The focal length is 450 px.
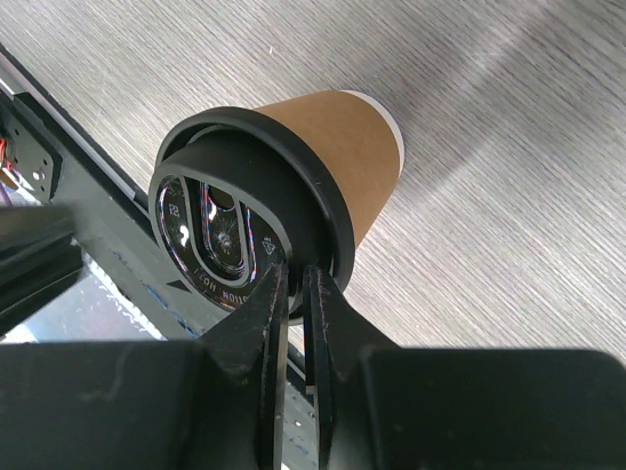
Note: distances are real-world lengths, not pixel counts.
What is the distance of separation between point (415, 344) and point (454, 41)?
17.5cm

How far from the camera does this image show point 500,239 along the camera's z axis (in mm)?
214

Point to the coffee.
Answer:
(336, 161)

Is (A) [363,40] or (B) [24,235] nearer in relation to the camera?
(B) [24,235]

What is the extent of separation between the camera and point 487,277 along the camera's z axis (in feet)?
0.749

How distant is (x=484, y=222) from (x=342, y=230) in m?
0.099

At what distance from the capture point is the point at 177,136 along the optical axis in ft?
0.526

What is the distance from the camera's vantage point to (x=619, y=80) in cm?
16.0

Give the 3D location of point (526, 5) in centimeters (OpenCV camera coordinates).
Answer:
(8.0, -8.6, 16.4)

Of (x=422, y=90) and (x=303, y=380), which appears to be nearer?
(x=422, y=90)

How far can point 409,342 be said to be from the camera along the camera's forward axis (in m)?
0.279

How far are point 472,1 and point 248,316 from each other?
0.153 m

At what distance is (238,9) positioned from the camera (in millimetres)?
230

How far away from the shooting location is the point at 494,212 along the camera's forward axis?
0.687 ft

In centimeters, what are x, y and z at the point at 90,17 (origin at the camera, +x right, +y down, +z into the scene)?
(-15.0, -14.6, 29.3)

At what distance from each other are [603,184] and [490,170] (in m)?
0.044

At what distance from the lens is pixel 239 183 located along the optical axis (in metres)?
0.136

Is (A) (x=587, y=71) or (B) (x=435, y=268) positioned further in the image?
(B) (x=435, y=268)
